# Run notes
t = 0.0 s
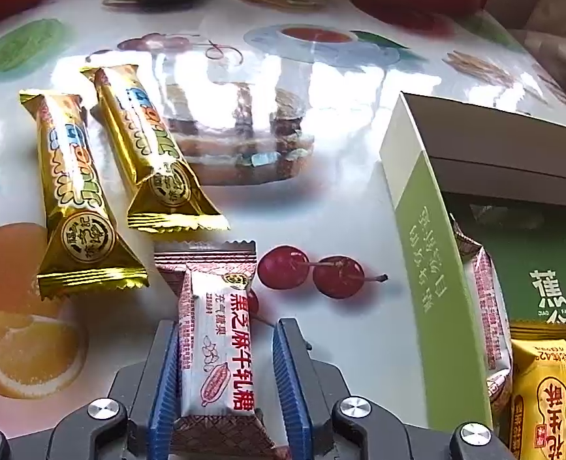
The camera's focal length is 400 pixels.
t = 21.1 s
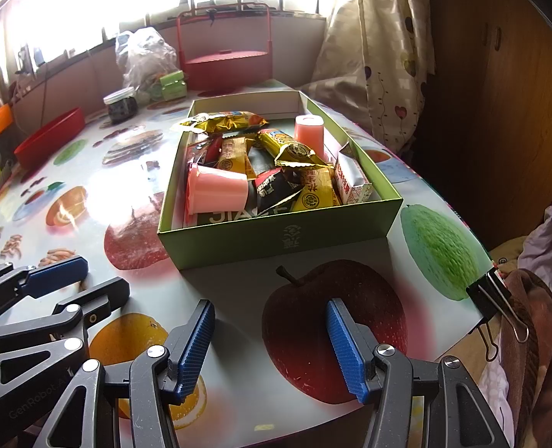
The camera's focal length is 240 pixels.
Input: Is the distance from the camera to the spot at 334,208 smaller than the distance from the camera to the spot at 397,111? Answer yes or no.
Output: Yes
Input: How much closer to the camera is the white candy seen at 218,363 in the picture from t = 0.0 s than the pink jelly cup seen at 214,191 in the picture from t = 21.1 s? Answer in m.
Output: 0.053 m
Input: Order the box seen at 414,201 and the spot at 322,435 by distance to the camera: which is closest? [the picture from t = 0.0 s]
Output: The spot at 322,435
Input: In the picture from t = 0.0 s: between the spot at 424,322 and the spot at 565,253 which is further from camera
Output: The spot at 565,253
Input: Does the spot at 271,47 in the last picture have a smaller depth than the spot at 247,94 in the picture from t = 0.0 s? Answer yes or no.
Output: No
